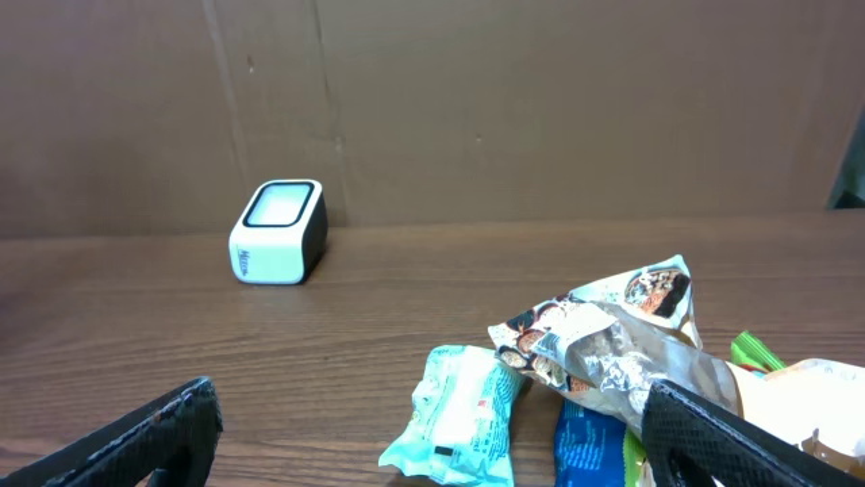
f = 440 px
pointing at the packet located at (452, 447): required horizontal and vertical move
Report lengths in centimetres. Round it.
1 cm right, 14 cm down
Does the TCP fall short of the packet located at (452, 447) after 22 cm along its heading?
no
